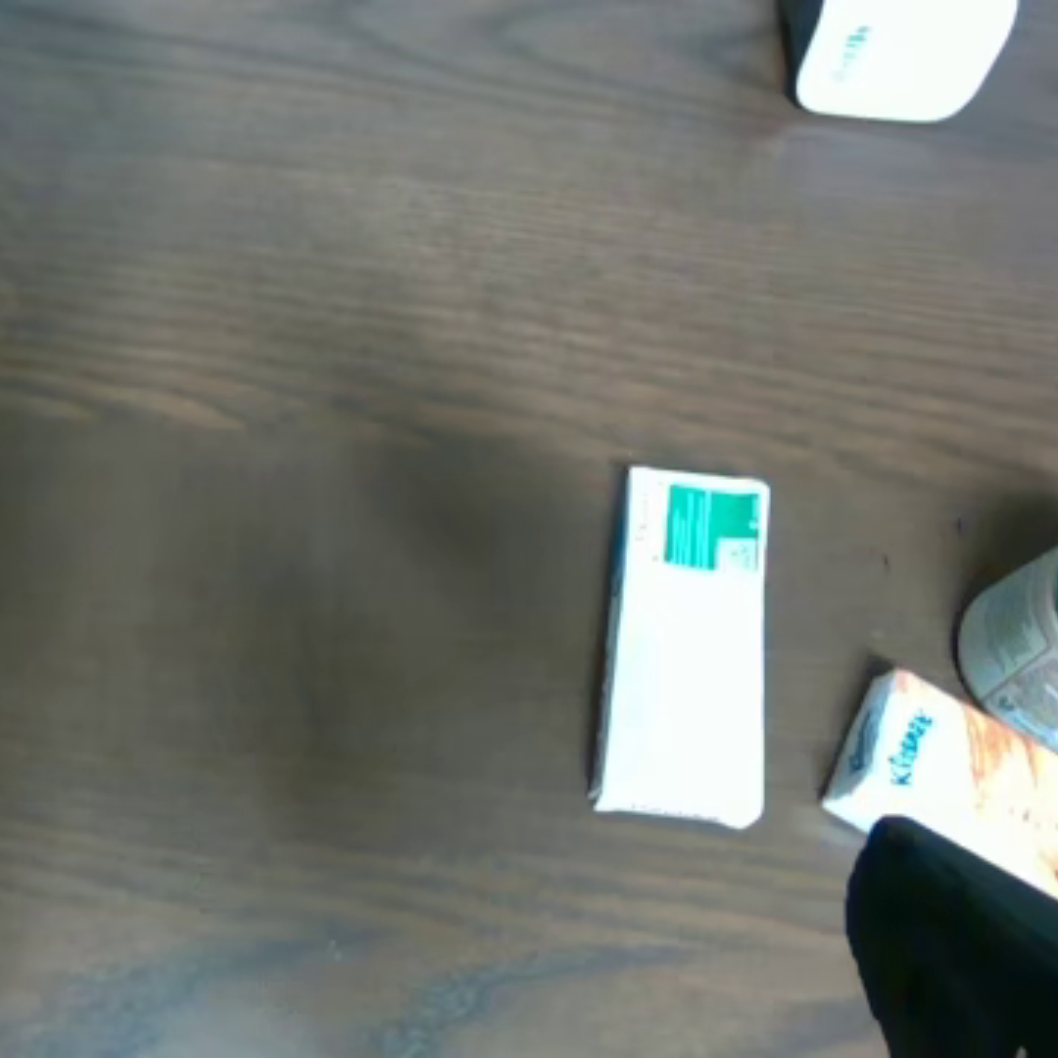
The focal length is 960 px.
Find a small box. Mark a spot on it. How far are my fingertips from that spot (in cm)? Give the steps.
Where the fingertips would meet: at (393, 868), depth ≈ 9.5 cm
Small box: at (680, 715), depth ≈ 31.3 cm
Ahead = object depth − fingertip depth = 31.3 − 9.5 = 21.8 cm
Right of the fingertips ≈ 9.2 cm
Down from the fingertips ≈ 2.7 cm
Straight-line distance = √(ahead² + right² + down²) = √(21.8² + 9.2² + 2.7²) = 23.8 cm
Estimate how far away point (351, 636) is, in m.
0.346
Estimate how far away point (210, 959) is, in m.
0.300
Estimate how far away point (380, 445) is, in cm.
37.9
